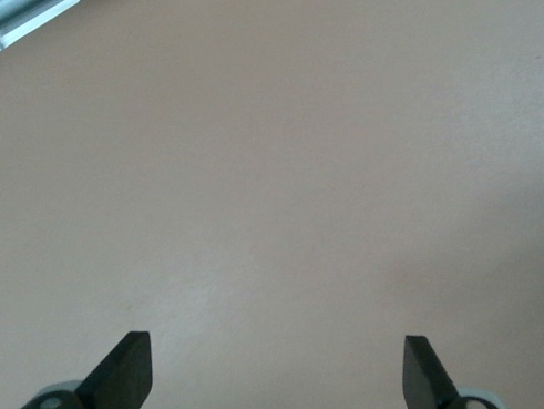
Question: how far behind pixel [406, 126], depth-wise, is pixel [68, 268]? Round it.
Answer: ~7 centimeters

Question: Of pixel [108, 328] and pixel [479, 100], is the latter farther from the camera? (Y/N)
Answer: N

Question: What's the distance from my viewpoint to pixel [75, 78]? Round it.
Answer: ~49 centimeters

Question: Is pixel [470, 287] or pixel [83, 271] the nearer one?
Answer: Pixel [470, 287]

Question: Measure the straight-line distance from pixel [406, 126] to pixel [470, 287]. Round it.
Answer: ~16 centimeters

